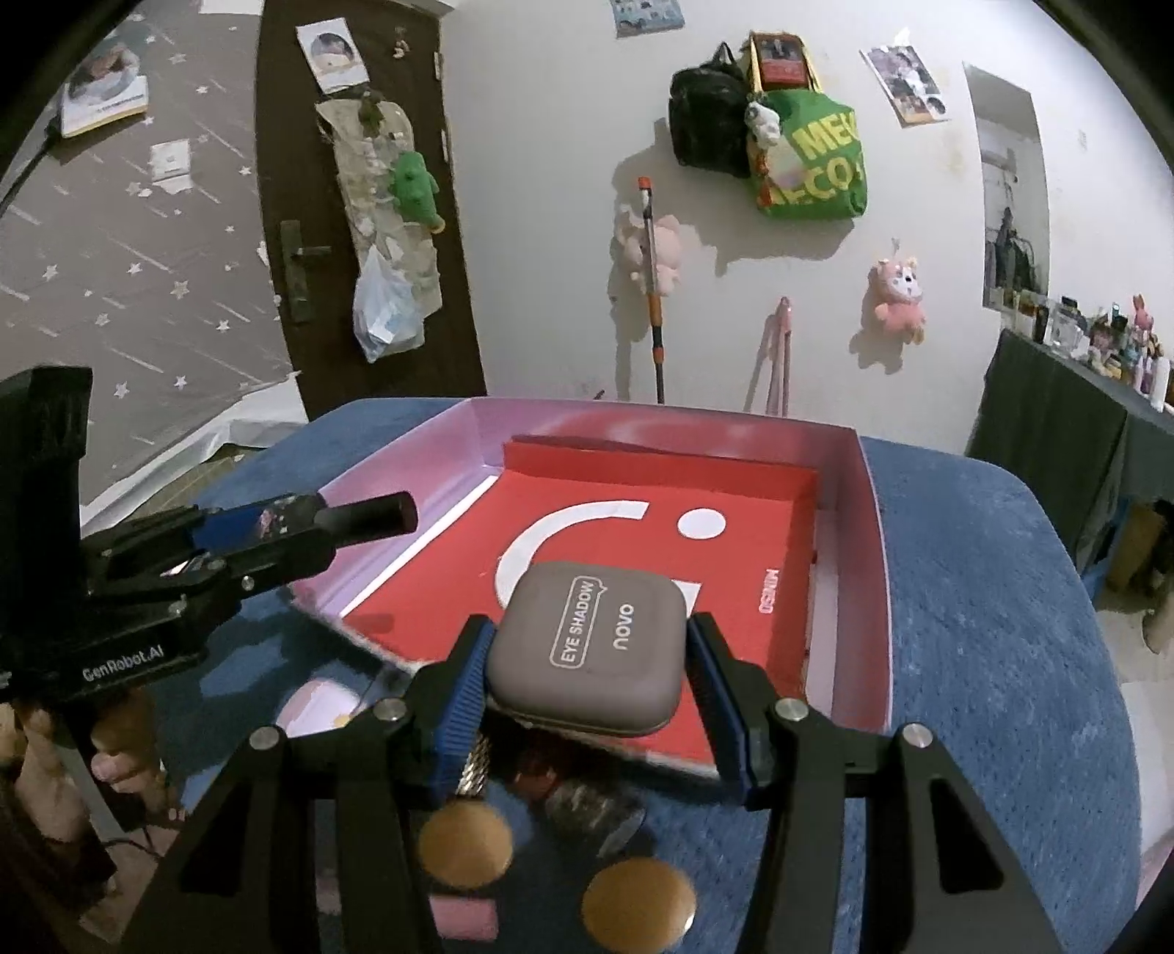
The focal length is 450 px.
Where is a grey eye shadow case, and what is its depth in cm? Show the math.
Pixel: (591, 646)
Edge pixels: (493, 641), (685, 658)
Apparent size = √((685 − 493)² + (658 − 641)²) = 193 px
Real size ≈ 4.6 cm
Depth = focal length × real size / apparent size = 450 × 4.6 / 193 = 10.7 cm
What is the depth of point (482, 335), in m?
1.54
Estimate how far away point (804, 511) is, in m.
0.28
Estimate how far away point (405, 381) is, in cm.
121.6
